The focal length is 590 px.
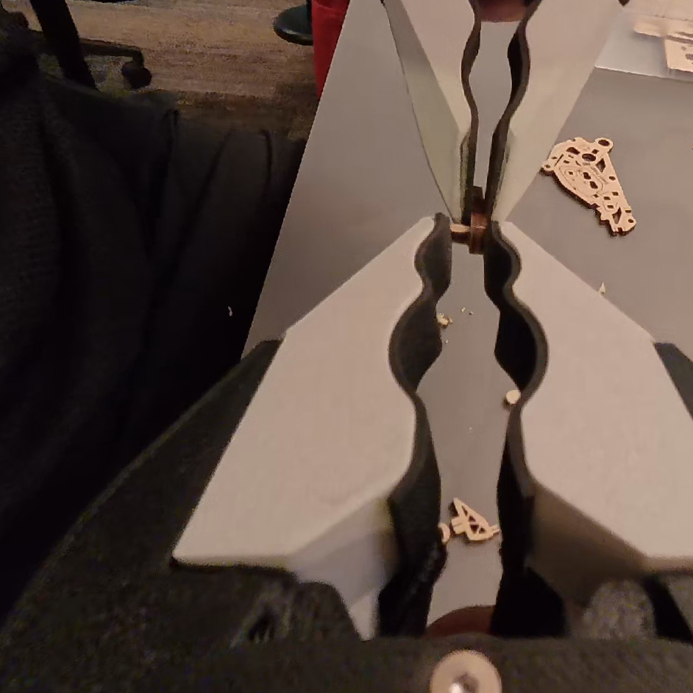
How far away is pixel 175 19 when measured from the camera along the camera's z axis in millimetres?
1943

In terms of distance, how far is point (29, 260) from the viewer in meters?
0.205

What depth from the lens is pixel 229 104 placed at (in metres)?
1.634

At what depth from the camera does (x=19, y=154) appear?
8.38 inches

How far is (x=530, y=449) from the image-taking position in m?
0.075

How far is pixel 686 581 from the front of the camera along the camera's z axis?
0.059m

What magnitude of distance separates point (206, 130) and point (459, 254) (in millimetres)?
198

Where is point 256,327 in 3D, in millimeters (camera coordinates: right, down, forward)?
(-38, -12, 296)

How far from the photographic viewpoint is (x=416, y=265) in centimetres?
11.1

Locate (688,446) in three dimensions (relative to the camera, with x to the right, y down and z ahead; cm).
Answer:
(4.4, 1.3, 7.1)

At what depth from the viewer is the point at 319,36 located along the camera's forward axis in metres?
1.462

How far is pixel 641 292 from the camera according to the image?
0.955 ft

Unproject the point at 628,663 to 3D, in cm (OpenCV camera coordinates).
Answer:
(2.5, 2.7, 5.1)
